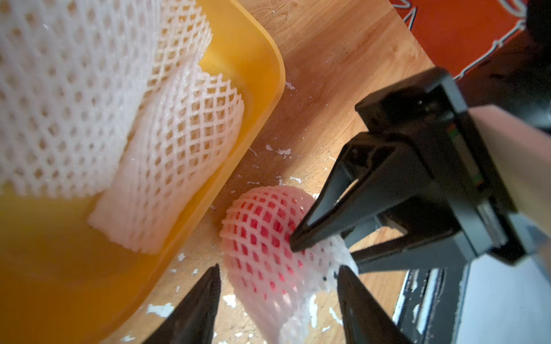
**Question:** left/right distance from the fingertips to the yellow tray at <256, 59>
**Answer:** 2.3 centimeters to the left

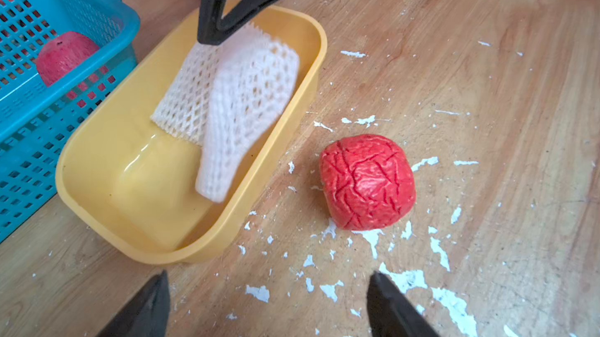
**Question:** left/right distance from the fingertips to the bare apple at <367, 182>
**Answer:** 6.4 centimeters to the right

